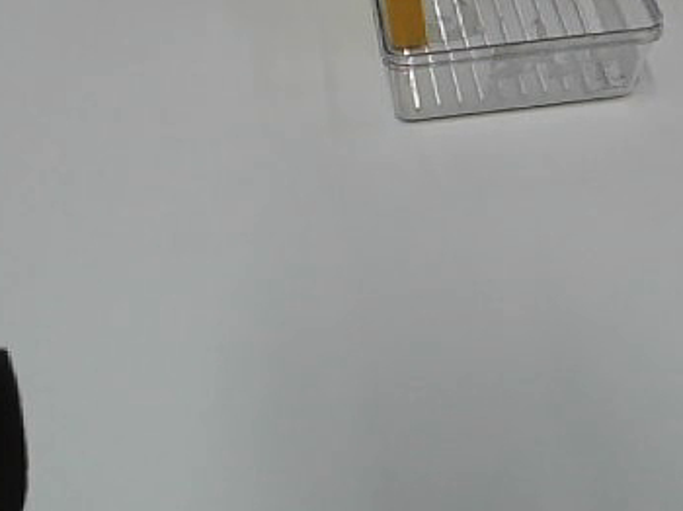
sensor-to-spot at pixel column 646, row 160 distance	45.7cm
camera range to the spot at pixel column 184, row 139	48.1cm
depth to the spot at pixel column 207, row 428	39.2cm
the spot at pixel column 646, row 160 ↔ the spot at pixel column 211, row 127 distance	21.5cm
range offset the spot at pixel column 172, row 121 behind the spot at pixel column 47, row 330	6.6cm
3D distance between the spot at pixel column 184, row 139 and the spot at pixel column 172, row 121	1.4cm
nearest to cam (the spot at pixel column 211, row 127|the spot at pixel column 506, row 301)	The spot at pixel column 506, row 301
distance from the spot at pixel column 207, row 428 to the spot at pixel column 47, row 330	8.6cm
